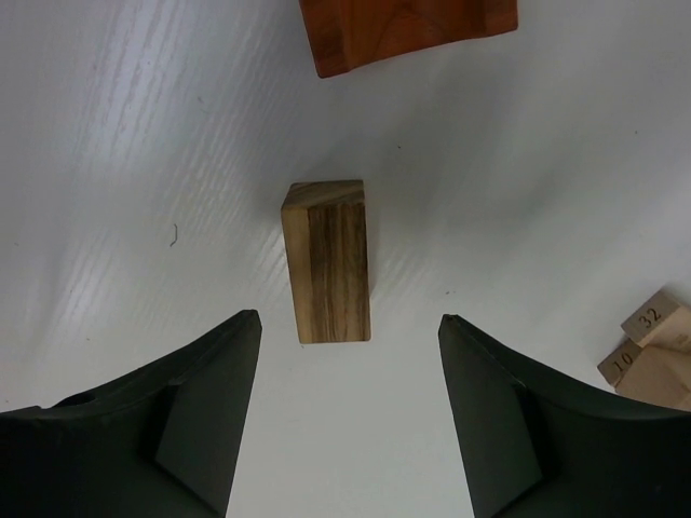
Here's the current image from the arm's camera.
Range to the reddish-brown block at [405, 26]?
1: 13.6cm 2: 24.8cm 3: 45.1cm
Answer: 1: 13.6cm
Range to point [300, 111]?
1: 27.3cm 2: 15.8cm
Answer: 2: 15.8cm
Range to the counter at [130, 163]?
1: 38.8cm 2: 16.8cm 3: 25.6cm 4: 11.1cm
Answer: 2: 16.8cm
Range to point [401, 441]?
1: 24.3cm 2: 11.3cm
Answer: 1: 24.3cm
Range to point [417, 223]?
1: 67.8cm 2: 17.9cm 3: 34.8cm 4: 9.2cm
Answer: 2: 17.9cm
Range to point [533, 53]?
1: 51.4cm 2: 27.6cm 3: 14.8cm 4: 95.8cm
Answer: 3: 14.8cm
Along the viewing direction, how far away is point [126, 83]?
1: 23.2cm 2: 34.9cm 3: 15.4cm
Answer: 3: 15.4cm
